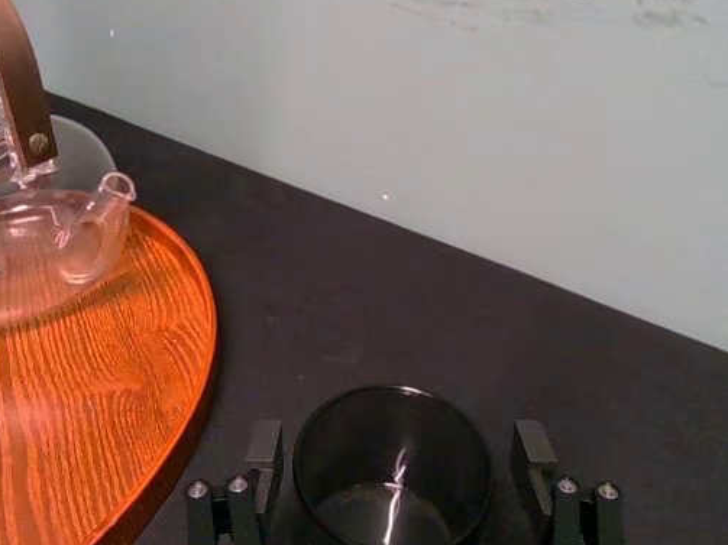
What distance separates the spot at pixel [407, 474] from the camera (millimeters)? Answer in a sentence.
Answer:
Relative to the camera, the spot at pixel [407, 474] sits at a depth of 229 millimeters.
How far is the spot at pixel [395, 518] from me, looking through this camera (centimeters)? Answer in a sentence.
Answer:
Relative to the camera, the spot at pixel [395, 518] sits at a depth of 22.5 centimeters.
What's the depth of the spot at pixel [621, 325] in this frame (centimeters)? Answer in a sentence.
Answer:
The distance from the camera to the spot at pixel [621, 325] is 34.5 centimeters.
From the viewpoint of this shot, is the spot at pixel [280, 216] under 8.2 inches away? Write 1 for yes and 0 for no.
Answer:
0
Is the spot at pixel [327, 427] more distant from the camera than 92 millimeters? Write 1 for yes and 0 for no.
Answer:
1
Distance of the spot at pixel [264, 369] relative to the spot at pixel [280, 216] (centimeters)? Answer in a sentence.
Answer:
Measured in 3D, the distance from the spot at pixel [280, 216] to the spot at pixel [264, 369] is 16.0 centimeters.
